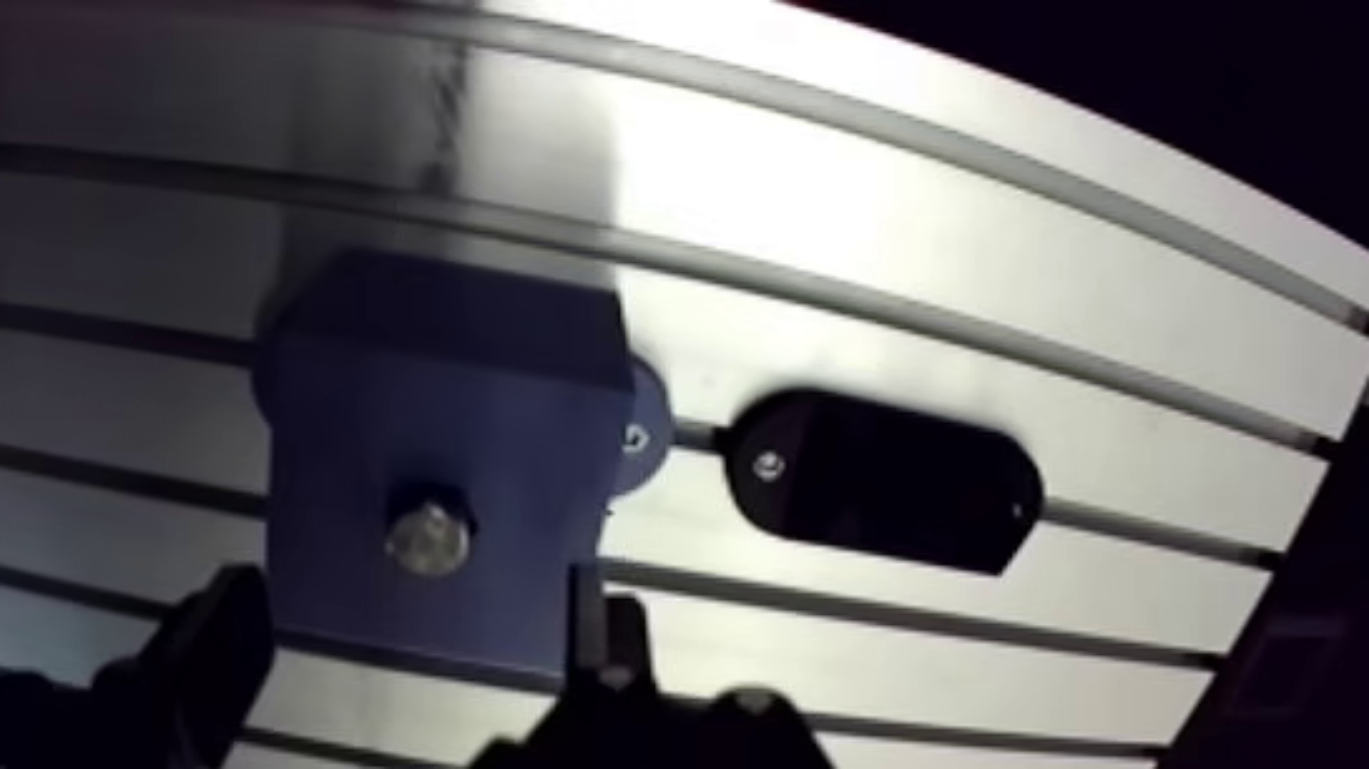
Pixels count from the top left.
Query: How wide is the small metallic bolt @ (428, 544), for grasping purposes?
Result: 17 mm
